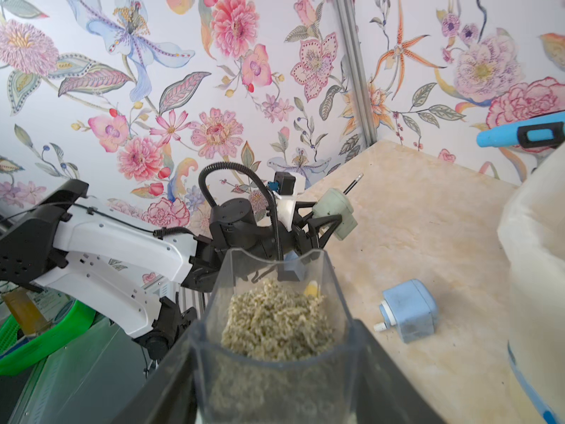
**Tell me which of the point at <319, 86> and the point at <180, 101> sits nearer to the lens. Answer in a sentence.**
In the comparison between the point at <319, 86> and the point at <180, 101>, the closer to the camera is the point at <180, 101>.

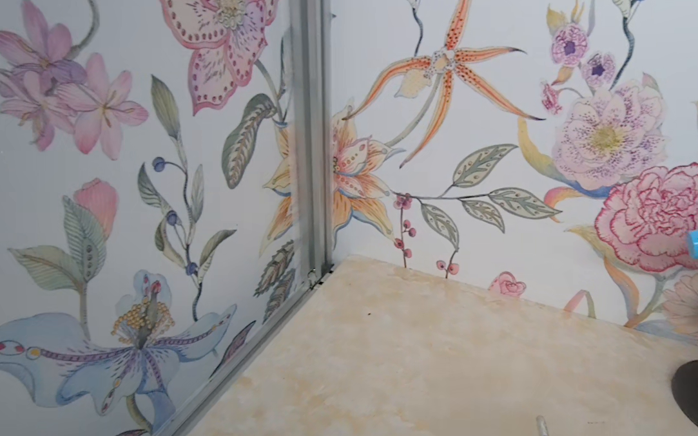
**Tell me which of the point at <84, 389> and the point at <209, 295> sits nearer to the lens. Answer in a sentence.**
In the comparison between the point at <84, 389> and the point at <209, 295>, the closer to the camera is the point at <84, 389>.

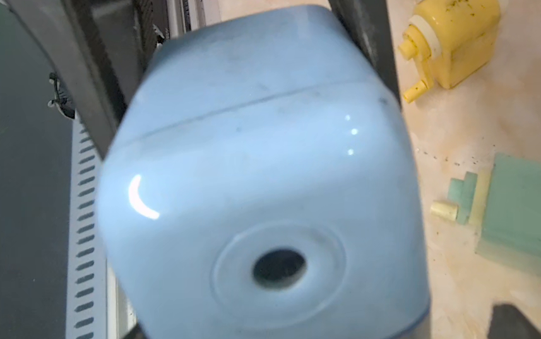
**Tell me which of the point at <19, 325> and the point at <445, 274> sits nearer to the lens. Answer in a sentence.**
In the comparison between the point at <19, 325> and the point at <445, 274>, the closer to the camera is the point at <445, 274>.

